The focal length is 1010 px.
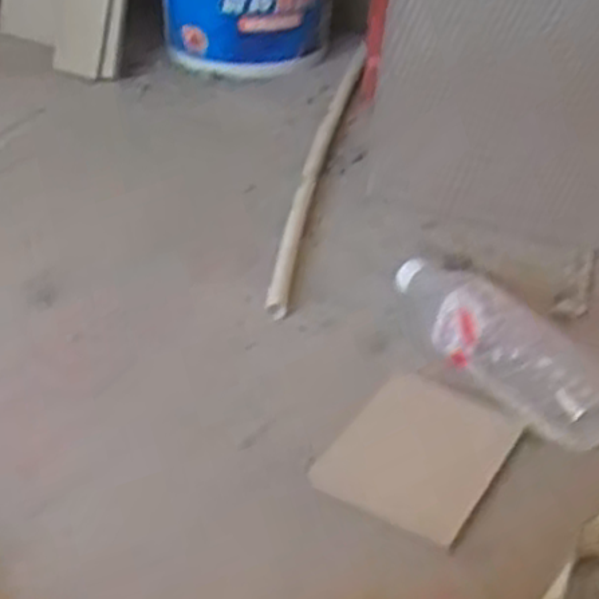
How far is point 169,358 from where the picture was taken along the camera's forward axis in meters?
0.821

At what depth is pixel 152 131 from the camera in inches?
47.02

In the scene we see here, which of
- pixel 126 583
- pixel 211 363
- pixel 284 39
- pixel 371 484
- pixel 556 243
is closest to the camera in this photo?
pixel 126 583

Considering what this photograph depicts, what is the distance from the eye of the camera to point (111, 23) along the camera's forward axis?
4.369 feet

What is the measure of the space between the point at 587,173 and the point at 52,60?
0.692 metres

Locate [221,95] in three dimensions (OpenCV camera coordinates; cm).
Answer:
(-9.8, -25.6, 126.0)

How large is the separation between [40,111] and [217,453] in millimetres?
605

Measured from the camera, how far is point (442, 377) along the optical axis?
80.8cm

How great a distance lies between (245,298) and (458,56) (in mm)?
341

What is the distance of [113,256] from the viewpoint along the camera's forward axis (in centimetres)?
95.1

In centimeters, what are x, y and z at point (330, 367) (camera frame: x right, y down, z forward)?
(2.5, 5.5, 81.9)

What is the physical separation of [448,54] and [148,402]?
1.593 feet

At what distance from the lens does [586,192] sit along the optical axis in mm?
969

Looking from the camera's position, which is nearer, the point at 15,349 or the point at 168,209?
the point at 15,349

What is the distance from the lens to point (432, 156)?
102.3 centimetres

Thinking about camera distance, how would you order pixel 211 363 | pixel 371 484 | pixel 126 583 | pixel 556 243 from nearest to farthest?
pixel 126 583, pixel 371 484, pixel 211 363, pixel 556 243

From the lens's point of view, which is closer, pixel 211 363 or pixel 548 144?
pixel 211 363

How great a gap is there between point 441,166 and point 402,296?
20.0 cm

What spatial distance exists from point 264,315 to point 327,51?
59.3cm

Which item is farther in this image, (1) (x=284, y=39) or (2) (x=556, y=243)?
(1) (x=284, y=39)

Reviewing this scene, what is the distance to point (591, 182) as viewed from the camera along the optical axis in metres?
0.967

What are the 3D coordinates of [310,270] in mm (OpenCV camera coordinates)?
(9, -27, 931)

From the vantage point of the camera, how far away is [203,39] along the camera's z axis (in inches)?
50.54
